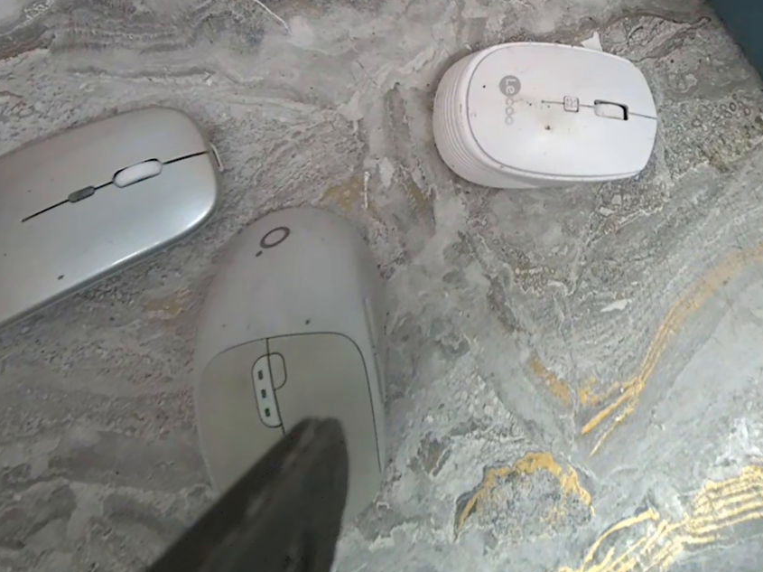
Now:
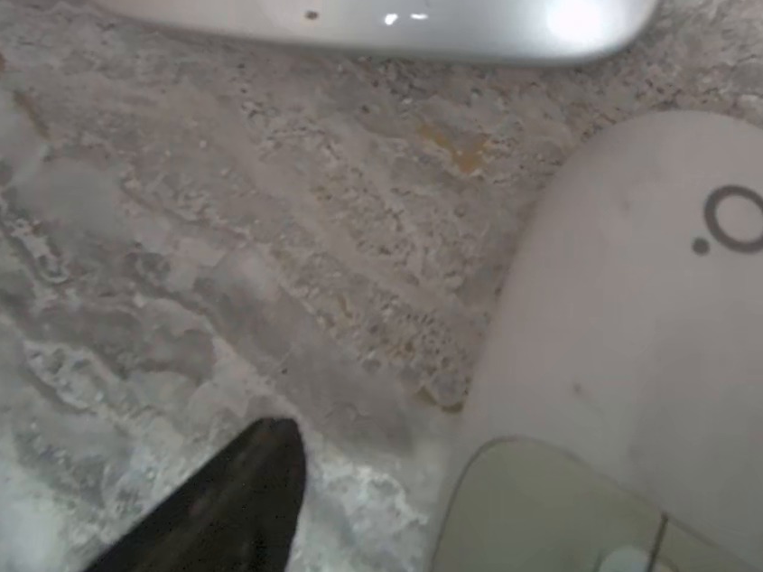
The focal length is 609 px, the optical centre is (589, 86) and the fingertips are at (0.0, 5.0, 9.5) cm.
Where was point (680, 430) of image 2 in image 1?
[255, 308]
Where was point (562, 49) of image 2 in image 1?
[186, 227]
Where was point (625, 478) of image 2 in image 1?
[249, 338]
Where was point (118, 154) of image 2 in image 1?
out of view
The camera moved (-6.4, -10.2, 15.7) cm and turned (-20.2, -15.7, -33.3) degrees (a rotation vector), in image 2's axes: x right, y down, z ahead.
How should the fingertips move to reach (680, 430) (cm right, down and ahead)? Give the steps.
In image 1: (255, 308)
Lens distortion: small
Without the rotation = (255, 308) rotated by (20.2, 15.7, 33.3) degrees = (445, -63)
Disparity in y = -63 − 430 = -493 px
Pixels from centre = -63 − 86 = -149 px
Depth = (focal length × move down − pixels from centre × move ahead) / disparity = (609 × (-10.2) − (-149) × 15.7) / (-493) = (-6211.8 − (-2339.3)) / (-493) = -3872.5 / (-493) = 7.9 cm
Right of the camera ≈ 1.2 cm
Down from the camera ≈ 4.1 cm
Offset = (right, down, depth) − fingertips = (1.2, 4.1, 7.9) − (0.0, 5.0, 9.5) = (1.2, -0.9, -1.6) cm
Between the fingers? maybe
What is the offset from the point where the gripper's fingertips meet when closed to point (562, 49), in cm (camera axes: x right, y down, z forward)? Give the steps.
In image 1: (186, 227)
Lens distortion: small, but non-square pixels can throw off triangulation
Depth by eye ≈ 9.8 cm
Right of the camera = (x − centre x) × depth / focal length = (562 − 589) × 9.8 / 609 = -0.4 cm
Down from the camera = (y − centre y) × depth / focal length = (49 − 86) × 9.8 / 609 = -0.6 cm
Offset = (right, down, depth) − fingertips = (-0.4, -0.6, 9.8) − (0.0, 5.0, 9.5) = (-0.4, -5.6, 0.3) cm
Between the fingers? no
